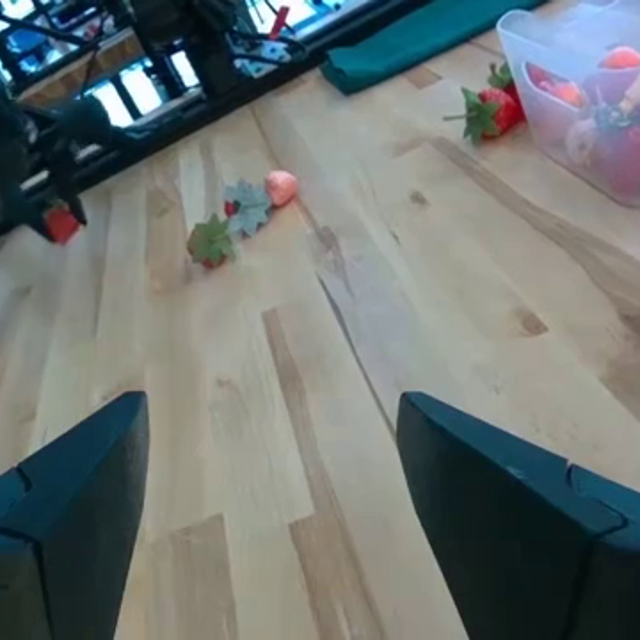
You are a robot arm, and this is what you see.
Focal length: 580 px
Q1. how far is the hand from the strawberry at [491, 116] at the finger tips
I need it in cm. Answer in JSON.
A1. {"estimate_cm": 36.6}

